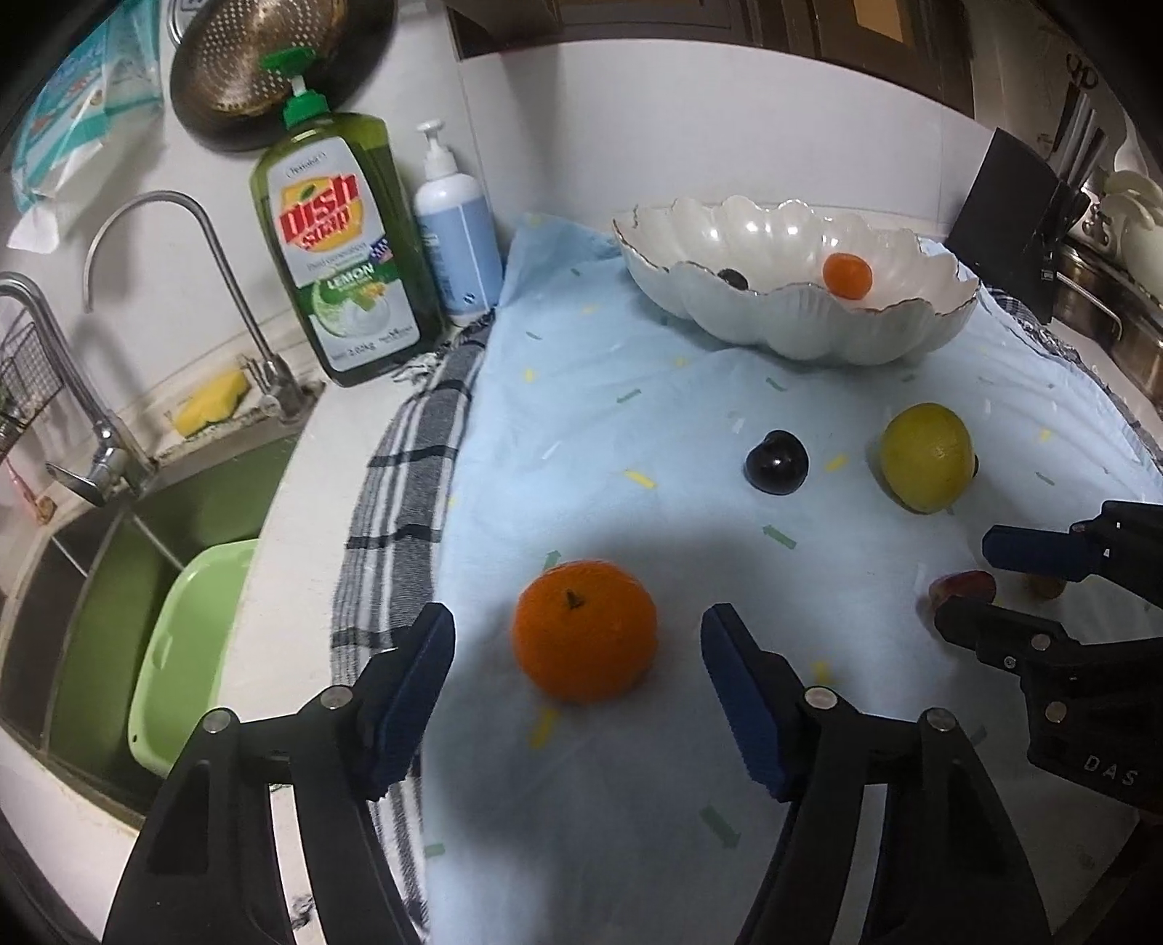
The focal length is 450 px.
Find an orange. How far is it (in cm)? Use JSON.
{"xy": [586, 629], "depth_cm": 12.1}
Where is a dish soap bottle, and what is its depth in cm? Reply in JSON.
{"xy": [339, 248], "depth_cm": 24.6}
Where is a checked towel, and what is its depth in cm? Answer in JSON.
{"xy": [408, 466], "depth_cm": 23.1}
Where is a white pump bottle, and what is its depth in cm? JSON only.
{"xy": [459, 233], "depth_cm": 29.6}
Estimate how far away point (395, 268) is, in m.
0.277
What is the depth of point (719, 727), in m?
0.121
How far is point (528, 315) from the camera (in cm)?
34.1
